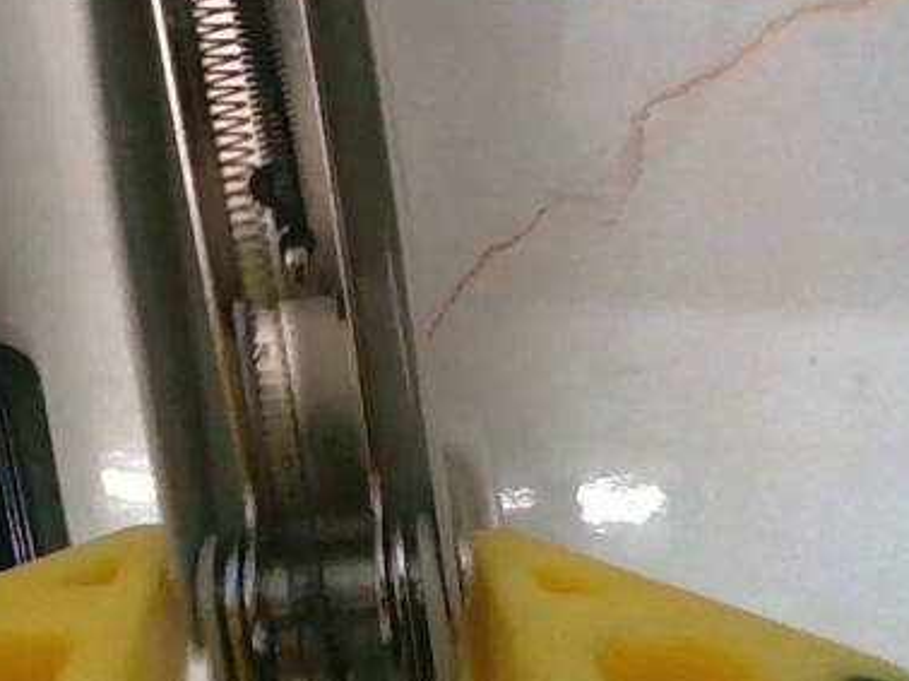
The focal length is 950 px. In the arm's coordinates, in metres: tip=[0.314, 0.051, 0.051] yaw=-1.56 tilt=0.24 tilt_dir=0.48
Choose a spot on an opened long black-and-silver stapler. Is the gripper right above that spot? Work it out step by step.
Opened long black-and-silver stapler: pixel (246, 143)
Where the gripper would land: (328, 573)
Gap right in the image ~ -0.009 m
Gap up in the image ~ 0.043 m
Image right, in the arm's axes = (cos(yaw), sin(yaw)) = (cos(-1.56), sin(-1.56)) = (0.011, -1.000)
Image up, in the arm's axes = (-sin(yaw), cos(yaw)) = (1.000, 0.011)
Move = gap right * image right + gap up * image up = -0.009 * (0.011, -1.000) + 0.043 * (1.000, 0.011) = (0.043, 0.009) m
Goal = tip + move = (0.314, 0.051) + (0.043, 0.009) = (0.357, 0.060) m
Length of the move = sqrt(0.043**2 + 0.009**2) = 0.044 m
Lined up (within 0.02 m)? 0.044 >= 0.02, so no
